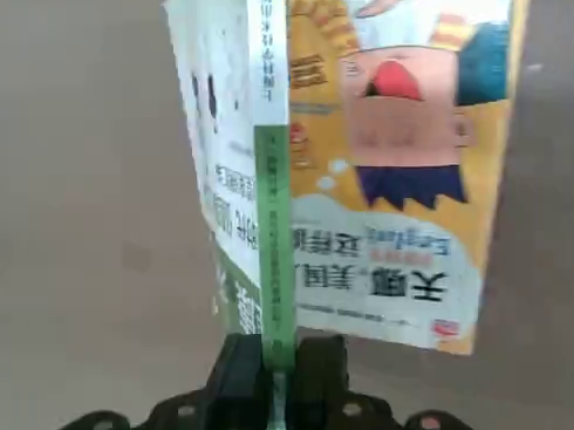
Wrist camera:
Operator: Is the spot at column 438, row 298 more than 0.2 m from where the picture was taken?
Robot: Yes.
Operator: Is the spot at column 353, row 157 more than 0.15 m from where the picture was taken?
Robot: Yes.
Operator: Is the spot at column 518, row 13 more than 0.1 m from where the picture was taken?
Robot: Yes.
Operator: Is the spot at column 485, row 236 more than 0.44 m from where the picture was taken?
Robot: No.
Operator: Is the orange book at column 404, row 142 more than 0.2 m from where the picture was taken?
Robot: Yes.
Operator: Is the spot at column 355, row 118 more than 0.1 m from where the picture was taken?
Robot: Yes.
